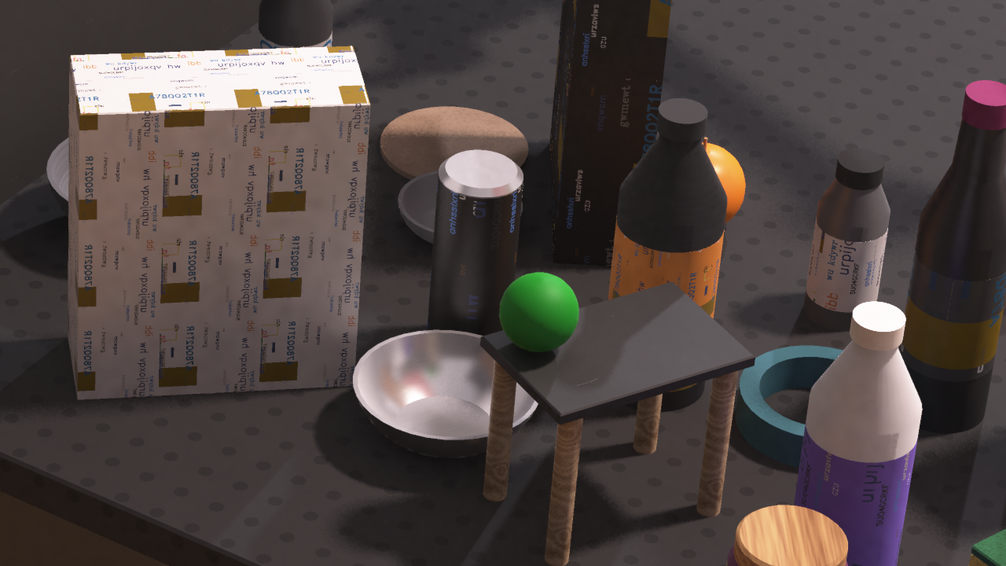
what depth is the coaster at 446,137 at
[feet] 8 ft.
What's the spatial distance between the coaster at 446,137 and the spot at 908,435 (feet)? 2 ft.
For my depth test, please say which of the spot at 816,513 and the bottle at 848,240 is the farther object. The bottle at 848,240.
